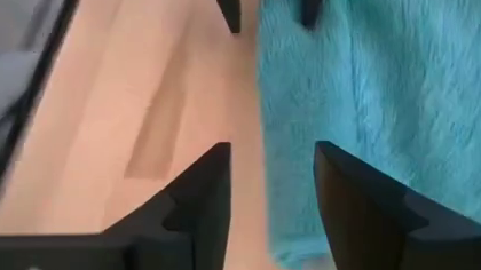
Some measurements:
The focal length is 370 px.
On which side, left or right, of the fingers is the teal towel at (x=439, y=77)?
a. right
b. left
a
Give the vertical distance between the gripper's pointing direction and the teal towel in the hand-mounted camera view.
0.7 centimetres up
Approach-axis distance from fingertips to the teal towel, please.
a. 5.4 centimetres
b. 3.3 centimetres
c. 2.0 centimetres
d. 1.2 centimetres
a
